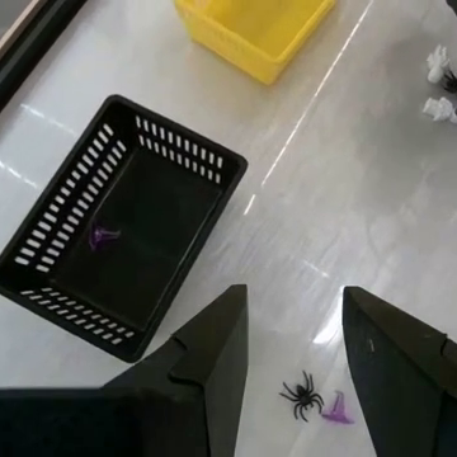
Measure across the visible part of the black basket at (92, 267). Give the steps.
Real size ≈ 15.4 cm
Edges: (59, 325), (172, 122)
Size in the image = √((172 − 59)² + (325 − 122)²) = 232 px
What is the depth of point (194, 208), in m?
0.328
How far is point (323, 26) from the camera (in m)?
0.380
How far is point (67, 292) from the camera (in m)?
0.306
